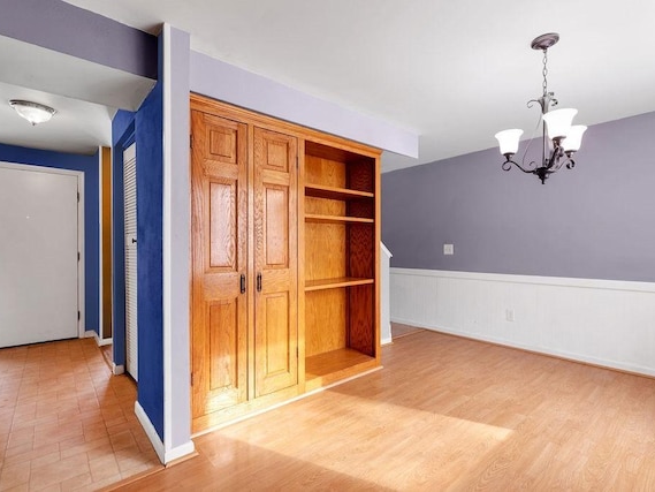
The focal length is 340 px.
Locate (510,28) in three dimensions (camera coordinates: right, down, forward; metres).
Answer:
(1.01, -1.20, 1.87)

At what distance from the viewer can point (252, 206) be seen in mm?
2442

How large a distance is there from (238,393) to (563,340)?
3341 mm

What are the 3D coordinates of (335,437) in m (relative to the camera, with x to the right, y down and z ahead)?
(0.05, 1.20, 2.16)

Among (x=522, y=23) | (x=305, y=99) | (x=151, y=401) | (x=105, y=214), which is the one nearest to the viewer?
(x=522, y=23)

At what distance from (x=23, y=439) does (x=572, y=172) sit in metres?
5.01

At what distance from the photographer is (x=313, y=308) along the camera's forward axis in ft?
11.2

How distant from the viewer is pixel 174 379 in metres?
1.93

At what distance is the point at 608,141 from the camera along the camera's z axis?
10.7 feet

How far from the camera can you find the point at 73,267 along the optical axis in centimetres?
436

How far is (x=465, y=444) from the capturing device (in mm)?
2059

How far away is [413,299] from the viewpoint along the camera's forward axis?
16.3 ft

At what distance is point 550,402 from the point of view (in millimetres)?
2579

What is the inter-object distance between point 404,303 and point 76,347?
13.7 feet

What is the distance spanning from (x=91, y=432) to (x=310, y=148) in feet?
8.40

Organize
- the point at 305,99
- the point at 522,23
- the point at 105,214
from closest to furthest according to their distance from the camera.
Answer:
the point at 522,23 → the point at 305,99 → the point at 105,214

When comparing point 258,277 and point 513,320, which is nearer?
point 258,277

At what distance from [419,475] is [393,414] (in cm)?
64

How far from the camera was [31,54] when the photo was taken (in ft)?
5.59

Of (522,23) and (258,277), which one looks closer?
(522,23)

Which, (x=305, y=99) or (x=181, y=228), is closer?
(x=181, y=228)

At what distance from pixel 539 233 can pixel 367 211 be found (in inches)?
78.4

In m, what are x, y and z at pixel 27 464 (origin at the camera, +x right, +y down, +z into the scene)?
(-1.64, 1.19, 1.94)
